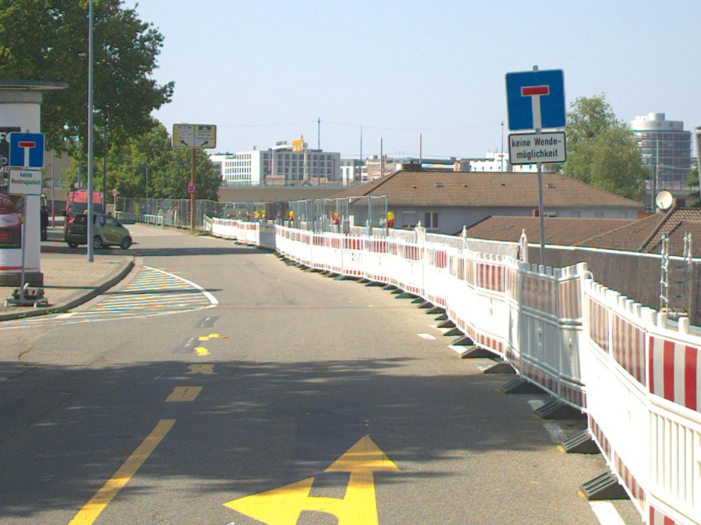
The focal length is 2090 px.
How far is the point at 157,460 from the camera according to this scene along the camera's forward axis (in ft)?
44.5

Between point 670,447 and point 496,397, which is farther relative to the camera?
point 496,397

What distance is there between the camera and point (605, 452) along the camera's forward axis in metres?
13.3

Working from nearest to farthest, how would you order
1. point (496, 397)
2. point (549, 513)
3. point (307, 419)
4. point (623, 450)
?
1. point (549, 513)
2. point (623, 450)
3. point (307, 419)
4. point (496, 397)

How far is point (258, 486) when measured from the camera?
12197mm

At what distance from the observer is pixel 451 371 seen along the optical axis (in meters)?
20.9

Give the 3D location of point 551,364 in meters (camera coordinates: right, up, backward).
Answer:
(1.66, -0.84, -17.28)

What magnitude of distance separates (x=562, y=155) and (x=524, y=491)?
965 centimetres

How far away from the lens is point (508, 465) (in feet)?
42.5

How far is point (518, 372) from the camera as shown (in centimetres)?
1985

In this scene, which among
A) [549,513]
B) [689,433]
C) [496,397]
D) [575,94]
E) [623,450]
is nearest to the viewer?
[689,433]

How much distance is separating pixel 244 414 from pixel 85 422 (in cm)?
124

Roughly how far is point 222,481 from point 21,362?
10620 millimetres

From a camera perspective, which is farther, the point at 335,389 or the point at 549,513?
the point at 335,389

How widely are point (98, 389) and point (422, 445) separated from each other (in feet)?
18.6

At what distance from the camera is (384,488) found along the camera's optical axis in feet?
39.4

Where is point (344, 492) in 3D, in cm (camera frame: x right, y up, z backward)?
(-3, -129, -1184)

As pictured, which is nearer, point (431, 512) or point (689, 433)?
point (689, 433)

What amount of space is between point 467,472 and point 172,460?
6.81 feet

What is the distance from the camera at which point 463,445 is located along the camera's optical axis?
1411cm

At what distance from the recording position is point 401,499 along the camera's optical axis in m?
11.6

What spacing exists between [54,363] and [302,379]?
4005 millimetres

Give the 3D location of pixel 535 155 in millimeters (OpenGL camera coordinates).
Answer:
(1873, 1078, -21185)
